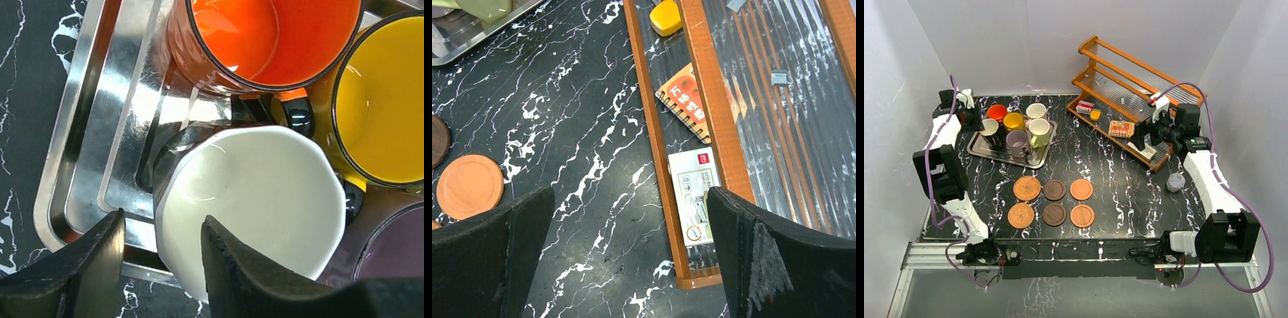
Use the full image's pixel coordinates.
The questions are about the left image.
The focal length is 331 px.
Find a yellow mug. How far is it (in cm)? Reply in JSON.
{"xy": [399, 100], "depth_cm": 21.0}
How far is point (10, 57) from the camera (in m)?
0.220
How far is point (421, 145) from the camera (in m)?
0.191
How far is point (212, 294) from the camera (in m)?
0.100
